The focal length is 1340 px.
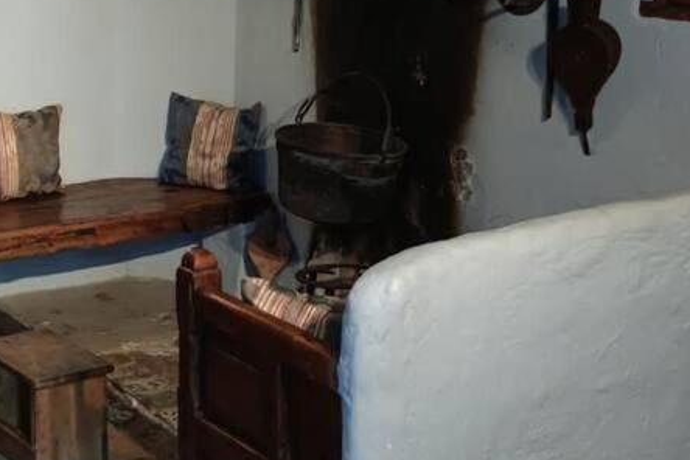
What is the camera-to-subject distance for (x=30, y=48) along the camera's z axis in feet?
17.2

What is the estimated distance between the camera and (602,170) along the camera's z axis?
401 cm

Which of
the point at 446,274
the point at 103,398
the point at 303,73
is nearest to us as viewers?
the point at 446,274

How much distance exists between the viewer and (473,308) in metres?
2.59

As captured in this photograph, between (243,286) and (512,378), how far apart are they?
2.29 feet

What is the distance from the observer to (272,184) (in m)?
5.45

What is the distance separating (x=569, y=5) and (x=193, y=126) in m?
1.94

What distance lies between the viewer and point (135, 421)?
14.3 feet

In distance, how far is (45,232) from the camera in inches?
186

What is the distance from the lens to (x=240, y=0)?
5.55 metres

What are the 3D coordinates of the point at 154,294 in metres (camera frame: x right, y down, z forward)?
(-0.80, 0.27, 5.59)

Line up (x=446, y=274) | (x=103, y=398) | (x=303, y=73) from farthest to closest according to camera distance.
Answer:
(x=303, y=73) > (x=103, y=398) > (x=446, y=274)

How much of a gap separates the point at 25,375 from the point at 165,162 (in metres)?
1.98

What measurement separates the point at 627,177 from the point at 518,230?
1.36m

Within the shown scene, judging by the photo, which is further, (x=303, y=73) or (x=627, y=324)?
(x=303, y=73)

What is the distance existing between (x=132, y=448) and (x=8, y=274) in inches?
59.8

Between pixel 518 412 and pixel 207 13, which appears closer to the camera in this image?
pixel 518 412

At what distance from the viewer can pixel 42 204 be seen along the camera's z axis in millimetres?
5086

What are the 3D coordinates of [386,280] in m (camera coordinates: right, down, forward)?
(0.07, 0.09, 2.45)

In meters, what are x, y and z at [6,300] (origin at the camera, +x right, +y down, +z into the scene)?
(-1.37, 0.29, 5.37)

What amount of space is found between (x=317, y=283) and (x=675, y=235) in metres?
2.01

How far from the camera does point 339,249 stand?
16.5 feet

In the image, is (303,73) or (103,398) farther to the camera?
(303,73)
